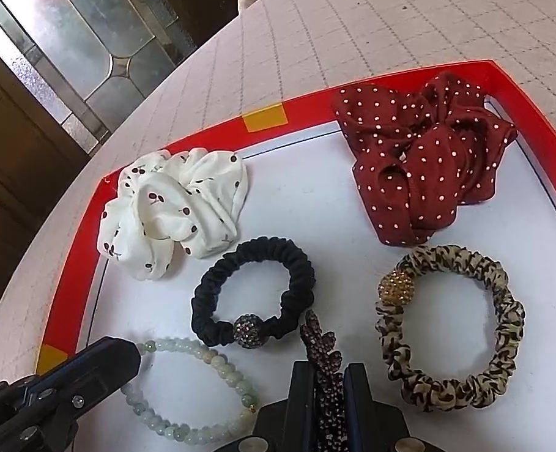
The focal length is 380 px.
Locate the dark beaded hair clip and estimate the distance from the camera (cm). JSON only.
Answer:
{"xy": [327, 405], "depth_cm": 10.4}

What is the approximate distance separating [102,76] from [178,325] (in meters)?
0.713

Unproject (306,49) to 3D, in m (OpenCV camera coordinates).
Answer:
(0.021, -0.163, 0.319)

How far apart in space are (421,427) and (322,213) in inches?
4.15

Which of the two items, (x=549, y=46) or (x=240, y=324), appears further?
(x=549, y=46)

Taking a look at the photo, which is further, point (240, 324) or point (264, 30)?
point (264, 30)

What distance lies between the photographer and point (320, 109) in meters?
0.209

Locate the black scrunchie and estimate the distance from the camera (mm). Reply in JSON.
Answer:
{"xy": [257, 292], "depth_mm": 162}

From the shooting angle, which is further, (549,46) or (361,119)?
(549,46)

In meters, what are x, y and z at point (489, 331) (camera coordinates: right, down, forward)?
(0.073, 0.035, 0.112)

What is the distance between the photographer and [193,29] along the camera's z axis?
79.5 centimetres

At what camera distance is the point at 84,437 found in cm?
15.6

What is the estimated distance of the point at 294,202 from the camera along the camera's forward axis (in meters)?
0.189

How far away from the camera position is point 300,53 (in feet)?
1.046

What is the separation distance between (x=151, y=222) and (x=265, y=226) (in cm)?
5.6

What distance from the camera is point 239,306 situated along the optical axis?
16.1 centimetres

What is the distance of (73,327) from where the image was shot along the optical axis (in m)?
0.195

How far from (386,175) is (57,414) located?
0.148 m

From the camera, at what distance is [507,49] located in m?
0.219
